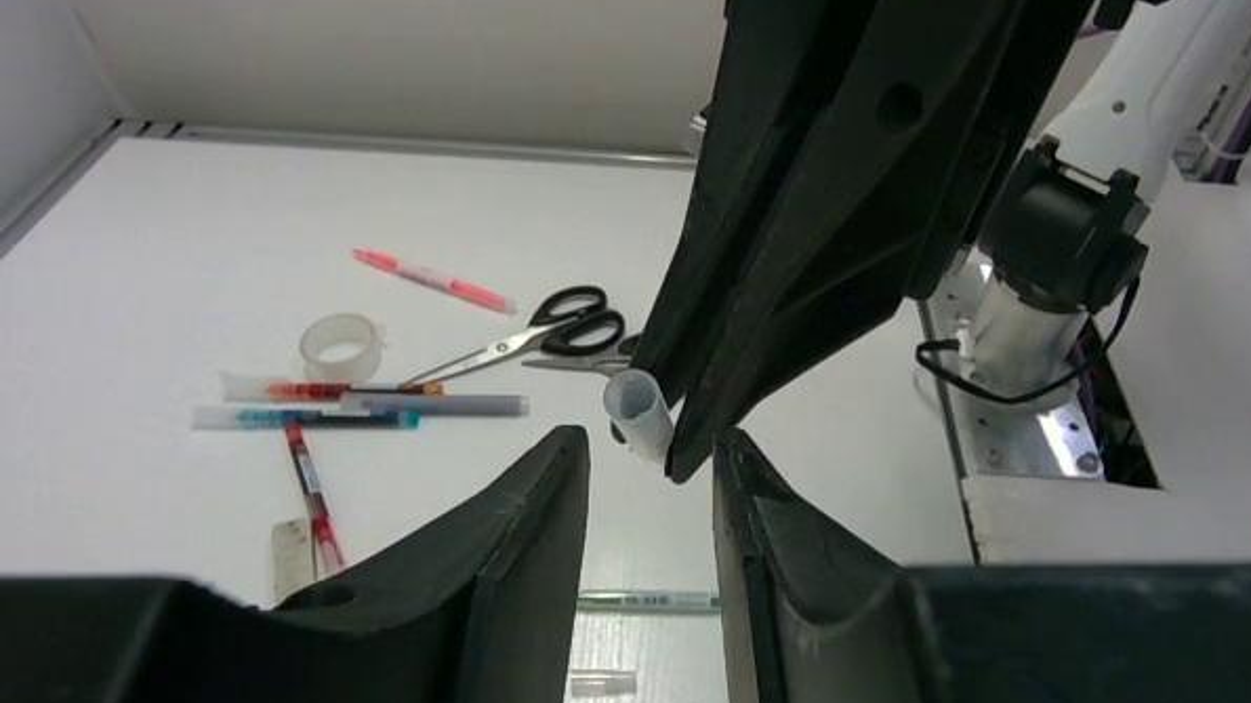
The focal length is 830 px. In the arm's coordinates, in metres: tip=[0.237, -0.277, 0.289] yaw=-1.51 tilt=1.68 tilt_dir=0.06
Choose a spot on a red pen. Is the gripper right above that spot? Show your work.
Red pen: at (320, 518)
Going straight down, the gripper lands: below the picture
Offset right in the picture ≈ -0.192 m
Offset up in the picture ≈ 0.172 m
Picture right, in the arm's axes = (cos(yaw), sin(yaw)) = (cos(-1.51), sin(-1.51)) = (0.061, -0.998)
Picture up, in the arm's axes = (-sin(yaw), cos(yaw)) = (0.998, 0.061)
Move = offset right × picture right + offset up × picture up = -0.192 × (0.061, -0.998) + 0.172 × (0.998, 0.061) = (0.160, 0.202) m
Goal = tip + move = (0.237, -0.277) + (0.160, 0.202) = (0.397, -0.075) m
Length of the move = √(0.160² + 0.202²) = 0.258 m
Lined up (within 0.02 m)? 0.258 ≥ 0.02, so no
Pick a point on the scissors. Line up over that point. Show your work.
Scissors: at (577, 312)
Going straight down, the gripper lands: below the picture
Offset right in the picture ≈ -0.061 m
Offset up in the picture ≈ 0.348 m
Picture right, in the arm's axes = (cos(yaw), sin(yaw)) = (cos(-1.51), sin(-1.51)) = (0.061, -0.998)
Picture up, in the arm's axes = (-sin(yaw), cos(yaw)) = (0.998, 0.061)
Move = offset right × picture right + offset up × picture up = -0.061 × (0.061, -0.998) + 0.348 × (0.998, 0.061) = (0.344, 0.082) m
Goal = tip + move = (0.237, -0.277) + (0.344, 0.082) = (0.581, -0.195) m
Length of the move = √(0.344² + 0.082²) = 0.354 m
Lined up before moving (within 0.02 m)? 0.354 ≥ 0.02, so no
